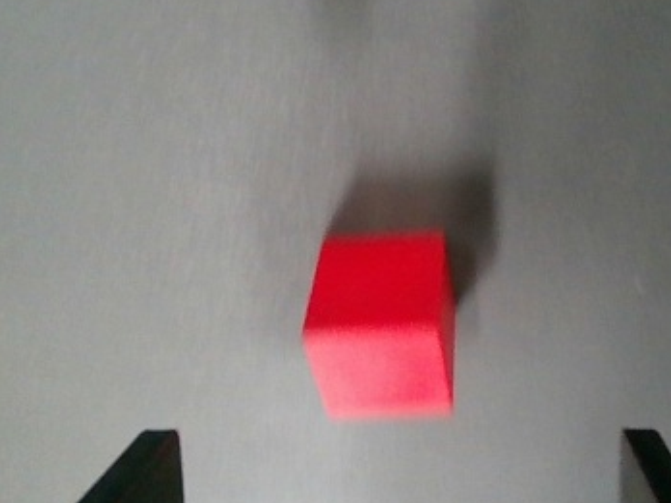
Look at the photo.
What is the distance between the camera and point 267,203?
8.0 inches.
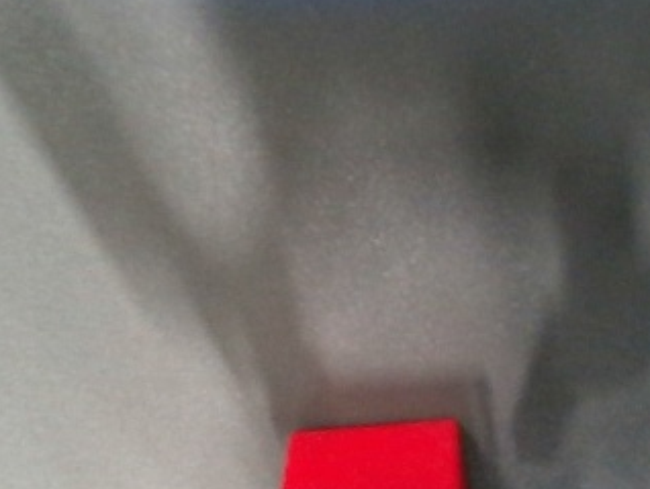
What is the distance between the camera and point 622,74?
4.4 inches.
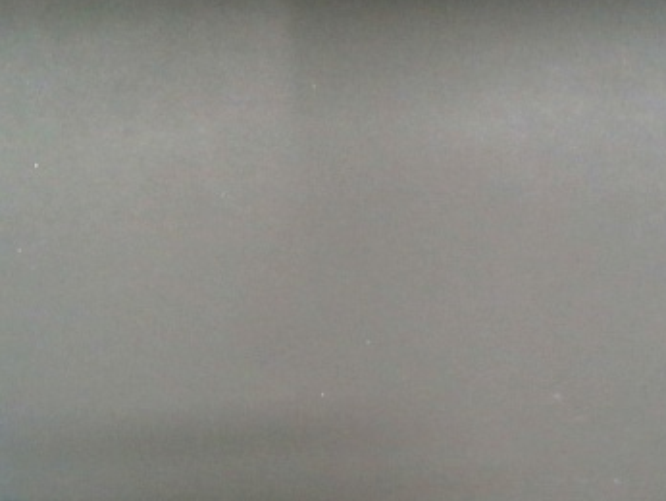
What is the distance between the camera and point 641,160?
22.3 inches.
